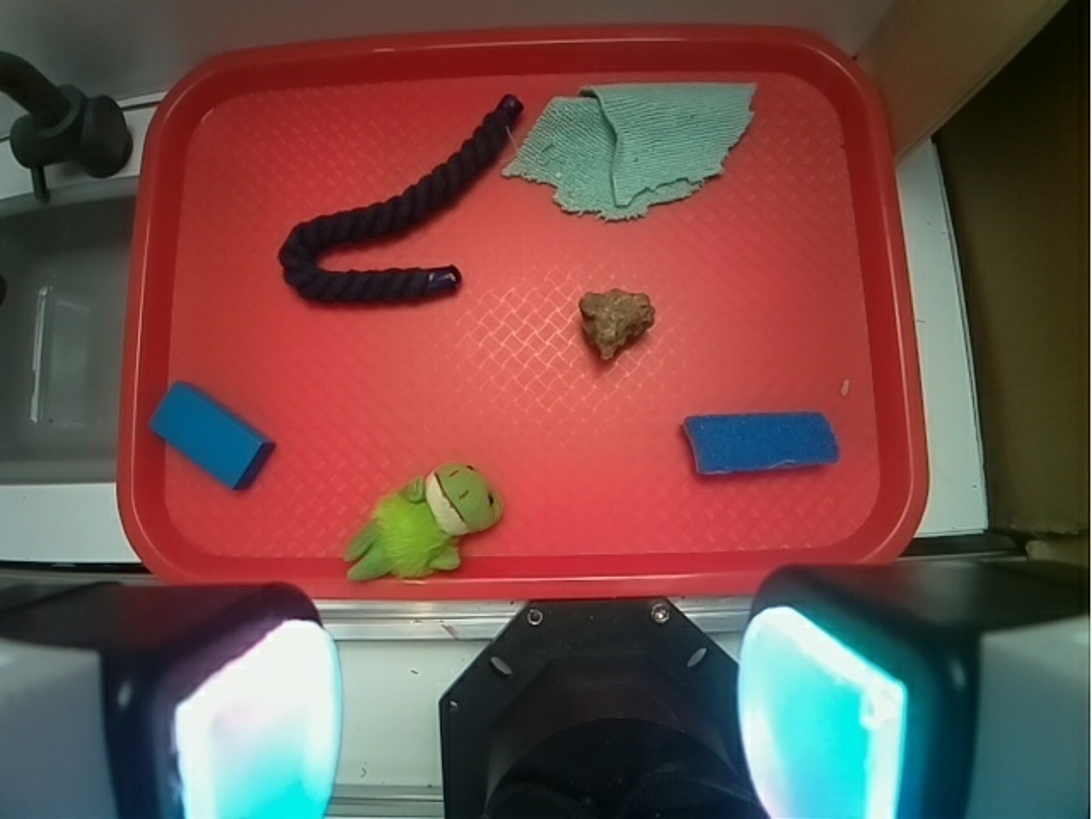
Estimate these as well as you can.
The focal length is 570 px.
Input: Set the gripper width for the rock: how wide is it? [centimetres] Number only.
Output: 3.6
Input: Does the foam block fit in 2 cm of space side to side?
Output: No.
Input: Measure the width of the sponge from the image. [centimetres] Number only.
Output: 2.9
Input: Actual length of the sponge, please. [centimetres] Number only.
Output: 7.6
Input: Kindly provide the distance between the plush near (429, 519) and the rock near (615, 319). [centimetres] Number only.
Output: 13.1
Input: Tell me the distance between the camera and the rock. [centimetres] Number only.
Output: 27.7
